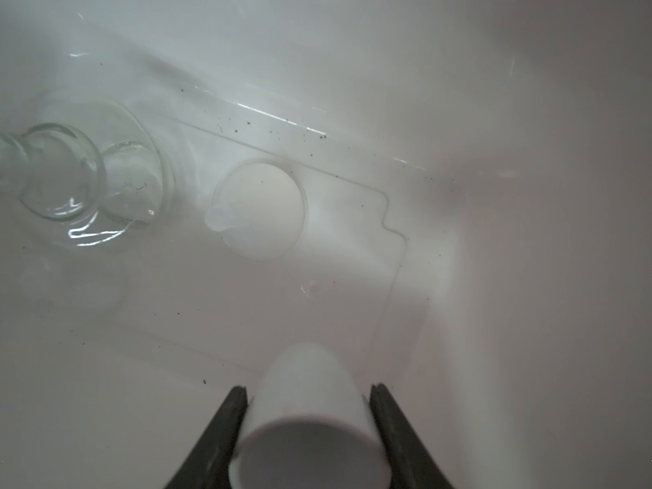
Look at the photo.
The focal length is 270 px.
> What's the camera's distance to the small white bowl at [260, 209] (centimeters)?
Looks like 18.0 centimeters.
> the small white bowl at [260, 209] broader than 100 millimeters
No
